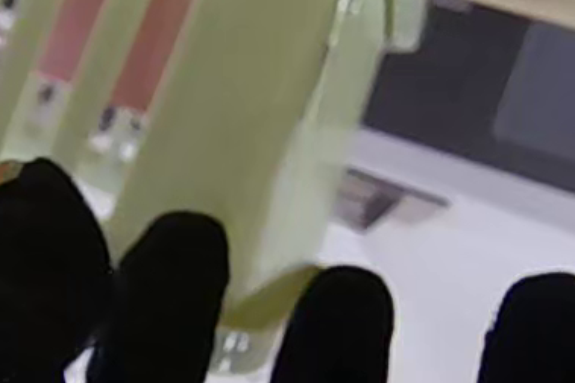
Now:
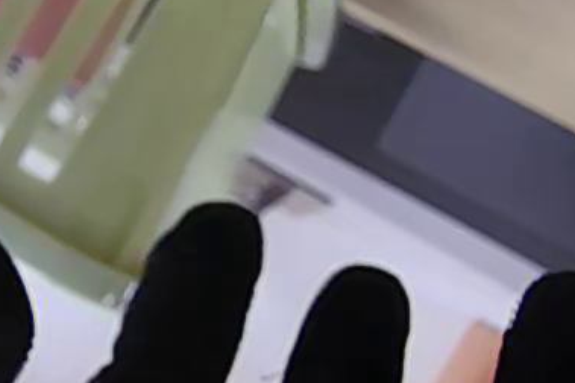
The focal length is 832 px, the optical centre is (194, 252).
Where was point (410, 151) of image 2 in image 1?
[531, 133]
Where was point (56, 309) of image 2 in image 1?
hidden
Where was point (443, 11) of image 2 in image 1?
out of view
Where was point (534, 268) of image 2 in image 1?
out of view
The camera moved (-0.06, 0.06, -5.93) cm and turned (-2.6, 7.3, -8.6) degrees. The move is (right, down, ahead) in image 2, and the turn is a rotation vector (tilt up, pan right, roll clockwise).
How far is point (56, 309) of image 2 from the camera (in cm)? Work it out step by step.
Same point in image 1: hidden, so can't triangulate
Depth: about 76.5 cm
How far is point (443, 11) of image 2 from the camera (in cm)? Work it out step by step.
Same point in image 1: out of view, so can't triangulate
Depth: about 47.2 cm
